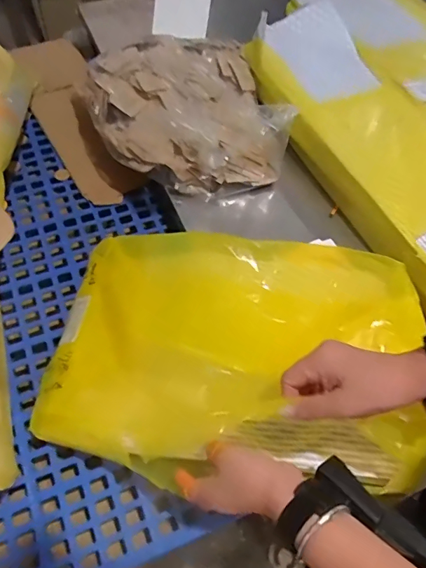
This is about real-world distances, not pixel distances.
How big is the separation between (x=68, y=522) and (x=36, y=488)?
61 mm

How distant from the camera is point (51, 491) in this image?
57.9cm

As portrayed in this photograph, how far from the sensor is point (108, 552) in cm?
55.1

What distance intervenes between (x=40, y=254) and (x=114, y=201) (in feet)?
0.552

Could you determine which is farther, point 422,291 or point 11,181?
point 11,181

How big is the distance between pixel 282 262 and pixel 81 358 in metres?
0.308

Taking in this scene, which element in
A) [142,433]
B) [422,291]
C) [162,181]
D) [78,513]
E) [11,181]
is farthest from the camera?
[11,181]

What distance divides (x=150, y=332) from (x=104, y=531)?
261 millimetres

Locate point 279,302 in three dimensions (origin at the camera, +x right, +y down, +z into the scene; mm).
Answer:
(92, 26, 610)

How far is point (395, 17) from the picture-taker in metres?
1.089

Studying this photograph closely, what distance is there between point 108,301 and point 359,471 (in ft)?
1.246

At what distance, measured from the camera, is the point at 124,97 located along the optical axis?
0.754m

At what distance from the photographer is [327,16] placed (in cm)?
87.8

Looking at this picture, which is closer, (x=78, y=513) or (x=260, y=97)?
(x=78, y=513)

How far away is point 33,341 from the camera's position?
0.678 meters

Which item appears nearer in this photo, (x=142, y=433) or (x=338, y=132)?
(x=142, y=433)

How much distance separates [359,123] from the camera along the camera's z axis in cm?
75.7

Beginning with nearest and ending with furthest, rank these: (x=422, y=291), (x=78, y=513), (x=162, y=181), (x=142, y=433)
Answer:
(x=142, y=433)
(x=78, y=513)
(x=422, y=291)
(x=162, y=181)

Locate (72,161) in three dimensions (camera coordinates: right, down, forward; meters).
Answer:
(-0.280, -0.244, 0.881)

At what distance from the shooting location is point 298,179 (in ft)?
2.643

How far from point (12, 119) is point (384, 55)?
771mm

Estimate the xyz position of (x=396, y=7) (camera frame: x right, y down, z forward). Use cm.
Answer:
(44.0, -66.3, 106.2)

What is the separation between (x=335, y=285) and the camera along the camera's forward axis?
2.056 ft
